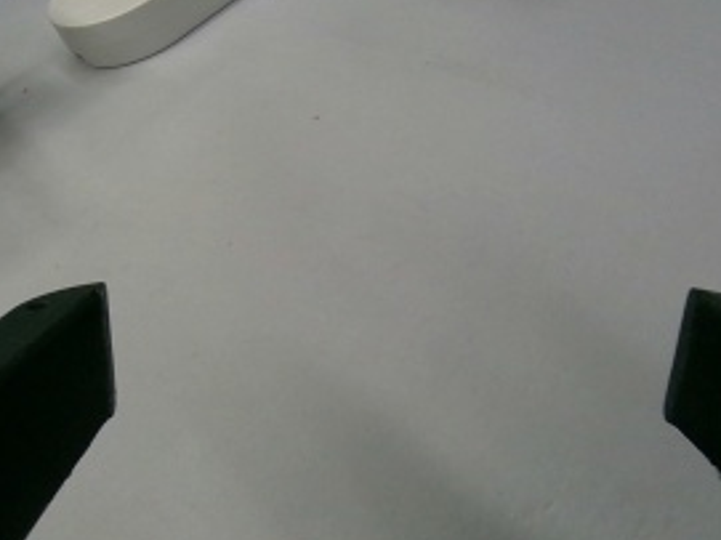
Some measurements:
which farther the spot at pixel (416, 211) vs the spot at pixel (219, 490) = spot at pixel (416, 211)
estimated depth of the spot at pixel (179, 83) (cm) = 31.7
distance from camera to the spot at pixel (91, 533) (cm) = 17.6
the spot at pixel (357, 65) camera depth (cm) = 28.6
